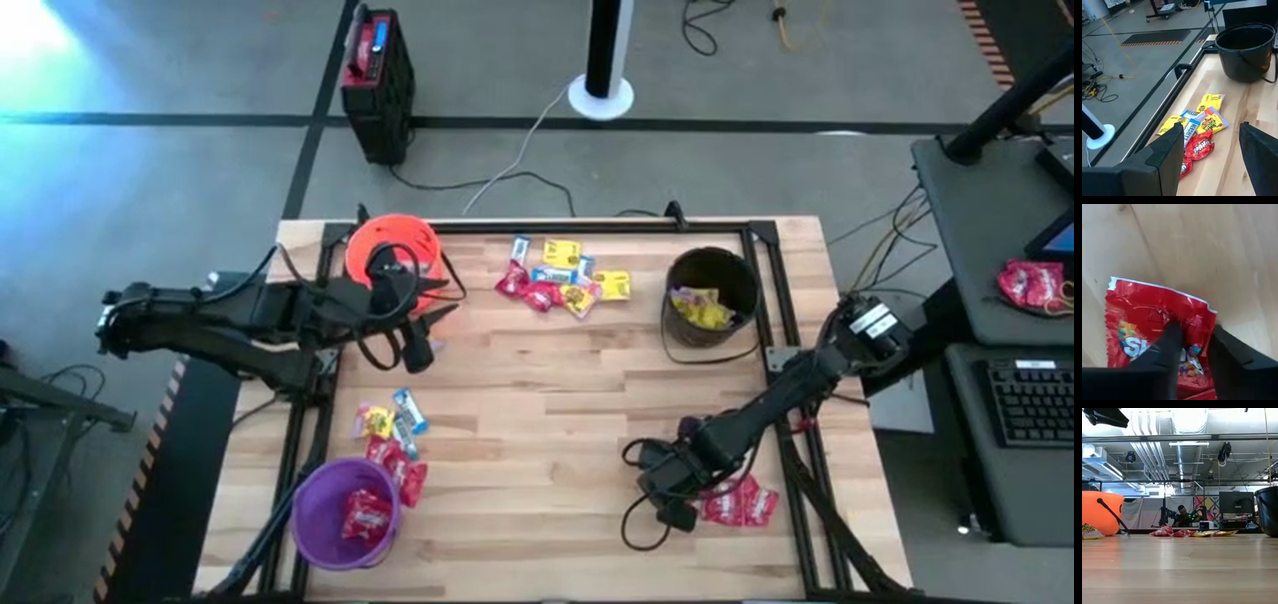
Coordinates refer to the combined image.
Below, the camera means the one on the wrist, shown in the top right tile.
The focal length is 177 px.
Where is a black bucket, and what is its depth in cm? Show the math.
Position in the image: (1246, 51)
Edges: (1215, 46), (1271, 56)
Size in the image = √((1271 − 1215)² + (56 − 46)²) = 57 px
Physical size ≈ 16.2 cm
Depth = focal length × physical size / size in the image = 177 × 16.2 / 57 = 50.3 cm
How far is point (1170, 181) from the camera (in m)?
0.07
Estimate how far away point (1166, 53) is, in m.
2.77
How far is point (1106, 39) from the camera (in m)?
3.99
